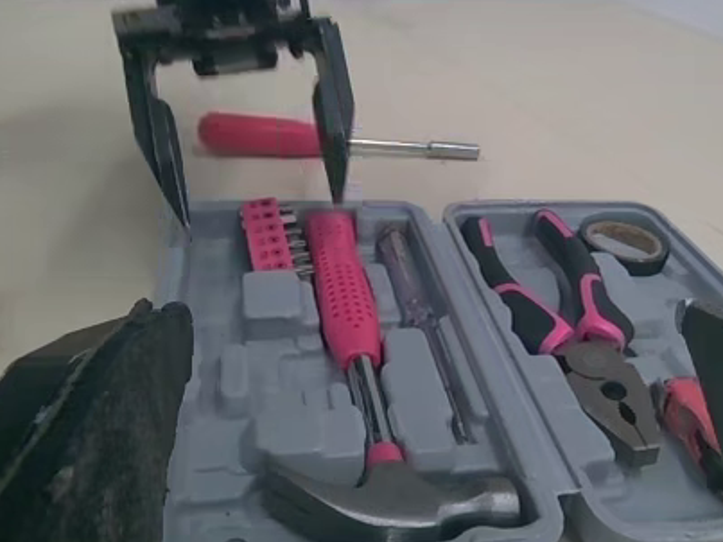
### Which one's further back, point (585, 297) or point (456, 428)?
I'd go with point (585, 297).

### How far would I have to move to get from point (203, 480) to point (234, 151) in a straight line? No need to be exact.
About 10 inches, straight-line.

### distance from camera to point (235, 429)? No need to be exact.
It's about 9 inches away.

### For this image, determine the depth of point (212, 338). No need to be exact.
About 11 inches.

